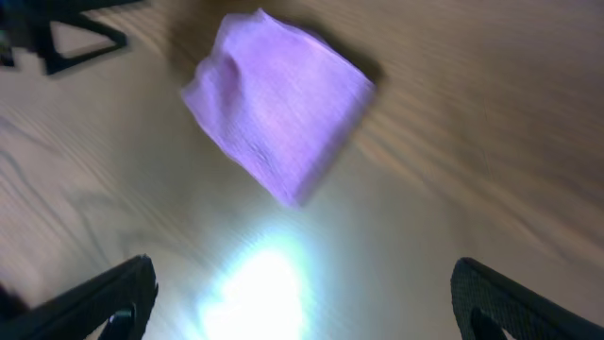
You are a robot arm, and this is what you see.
(1) What distance lies between the purple cloth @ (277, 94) and the tips of the gripper? Use cm.
Solution: 23.0 centimetres
